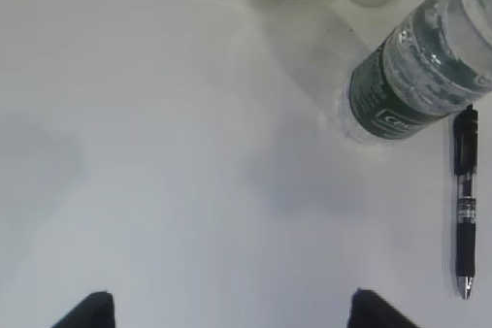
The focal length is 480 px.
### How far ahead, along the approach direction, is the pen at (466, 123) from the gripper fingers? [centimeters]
25.0cm

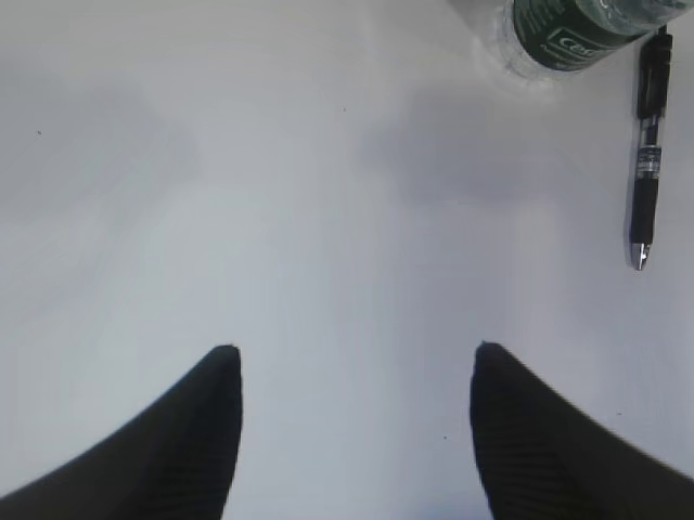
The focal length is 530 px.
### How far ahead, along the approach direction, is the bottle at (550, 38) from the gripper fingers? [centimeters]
18.1cm

